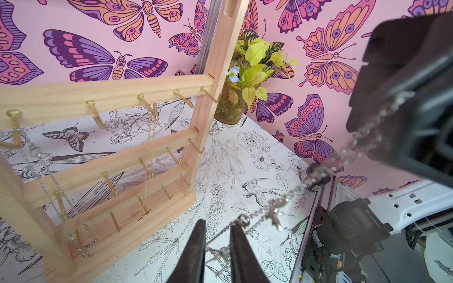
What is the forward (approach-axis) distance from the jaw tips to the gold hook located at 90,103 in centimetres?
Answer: It's 6.5 cm.
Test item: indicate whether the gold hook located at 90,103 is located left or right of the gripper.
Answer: Going by the photo, left.
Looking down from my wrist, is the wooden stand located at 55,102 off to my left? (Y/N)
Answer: Y.
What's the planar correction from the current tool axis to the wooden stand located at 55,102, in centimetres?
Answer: Shift 11.8 cm to the left and 5.8 cm up.
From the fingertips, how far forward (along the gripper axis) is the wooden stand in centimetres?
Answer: It's 5.2 cm.
